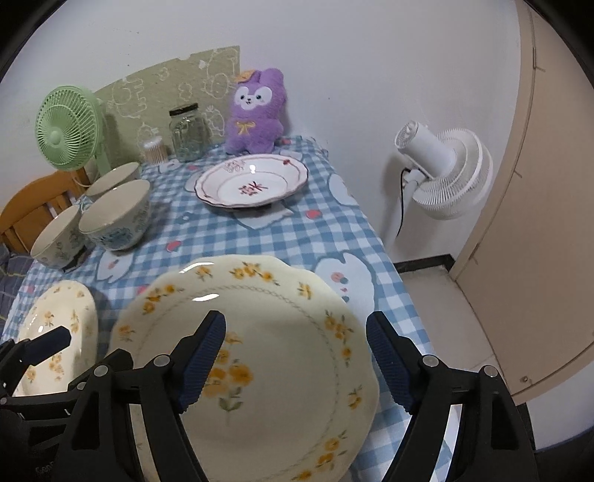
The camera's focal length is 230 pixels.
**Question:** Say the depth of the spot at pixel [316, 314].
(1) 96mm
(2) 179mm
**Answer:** 2

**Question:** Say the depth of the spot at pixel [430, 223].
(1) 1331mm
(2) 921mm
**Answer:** 2

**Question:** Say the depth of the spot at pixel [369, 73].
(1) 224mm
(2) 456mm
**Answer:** 2

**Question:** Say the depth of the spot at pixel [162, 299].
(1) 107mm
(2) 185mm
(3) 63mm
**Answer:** 2

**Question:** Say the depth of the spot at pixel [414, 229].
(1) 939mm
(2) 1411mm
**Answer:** 1

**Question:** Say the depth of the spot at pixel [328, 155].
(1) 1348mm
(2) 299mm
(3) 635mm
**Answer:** 3

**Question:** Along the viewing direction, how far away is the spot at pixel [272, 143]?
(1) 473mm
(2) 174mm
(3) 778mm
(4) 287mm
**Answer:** 1

